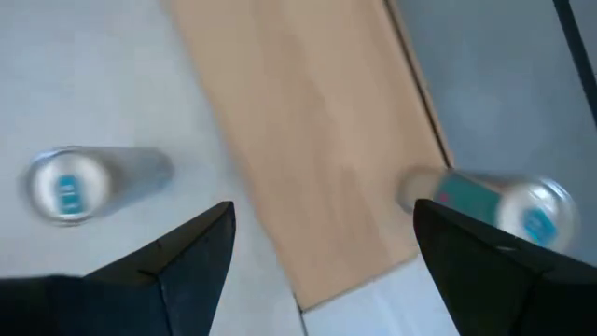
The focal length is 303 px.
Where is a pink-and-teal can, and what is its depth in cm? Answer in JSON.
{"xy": [504, 205], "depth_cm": 18.5}
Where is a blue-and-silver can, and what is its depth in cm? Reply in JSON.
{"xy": [64, 182], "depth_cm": 18.5}
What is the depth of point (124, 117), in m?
0.32
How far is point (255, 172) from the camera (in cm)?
29.2
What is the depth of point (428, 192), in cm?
26.9
